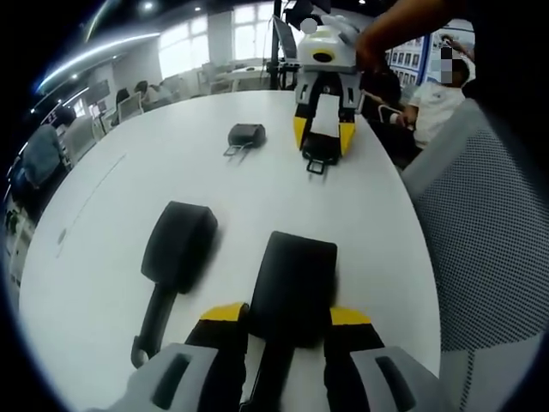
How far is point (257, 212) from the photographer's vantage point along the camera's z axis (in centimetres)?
17.8

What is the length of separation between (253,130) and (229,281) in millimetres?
213

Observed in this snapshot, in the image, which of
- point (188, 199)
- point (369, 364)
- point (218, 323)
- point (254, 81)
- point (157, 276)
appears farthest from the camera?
point (254, 81)

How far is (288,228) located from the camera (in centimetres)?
16.6

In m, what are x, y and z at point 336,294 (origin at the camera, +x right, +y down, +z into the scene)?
(0.041, 0.057, 0.127)

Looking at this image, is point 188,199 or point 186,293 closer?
point 186,293

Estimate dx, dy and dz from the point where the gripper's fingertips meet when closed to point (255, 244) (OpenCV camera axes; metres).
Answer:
(-0.028, -0.038, 0.040)

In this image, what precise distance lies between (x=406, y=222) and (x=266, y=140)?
0.236 m

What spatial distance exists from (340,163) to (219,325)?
0.235m

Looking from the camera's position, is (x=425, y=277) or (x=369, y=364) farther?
(x=425, y=277)

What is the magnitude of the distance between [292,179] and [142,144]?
1.279 feet

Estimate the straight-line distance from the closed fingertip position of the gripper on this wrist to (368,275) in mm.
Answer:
72

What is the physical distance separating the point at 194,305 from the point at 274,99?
1.795 ft

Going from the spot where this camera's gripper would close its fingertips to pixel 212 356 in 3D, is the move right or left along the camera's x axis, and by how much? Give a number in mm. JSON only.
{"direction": "left", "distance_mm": 31}

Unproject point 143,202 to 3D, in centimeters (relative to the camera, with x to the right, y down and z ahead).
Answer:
(-18.4, -2.4, 18.8)

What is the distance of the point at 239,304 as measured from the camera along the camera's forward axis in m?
0.100

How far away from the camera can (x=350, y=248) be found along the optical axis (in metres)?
0.153

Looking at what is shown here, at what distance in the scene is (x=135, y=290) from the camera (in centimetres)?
11.8

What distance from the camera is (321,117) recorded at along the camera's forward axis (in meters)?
0.356

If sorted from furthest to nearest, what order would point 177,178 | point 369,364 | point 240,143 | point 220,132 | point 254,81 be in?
point 254,81 > point 220,132 > point 240,143 > point 177,178 > point 369,364

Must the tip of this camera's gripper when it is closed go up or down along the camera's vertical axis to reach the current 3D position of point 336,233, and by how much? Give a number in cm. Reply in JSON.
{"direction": "up", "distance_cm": 4.7}

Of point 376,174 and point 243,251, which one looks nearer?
point 243,251

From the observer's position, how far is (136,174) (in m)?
0.232

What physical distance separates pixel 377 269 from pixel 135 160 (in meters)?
0.435

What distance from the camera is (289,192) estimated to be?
196 millimetres

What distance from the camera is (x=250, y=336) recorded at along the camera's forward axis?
0.106 m

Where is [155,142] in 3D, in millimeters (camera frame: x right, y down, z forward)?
(-290, -180, 311)
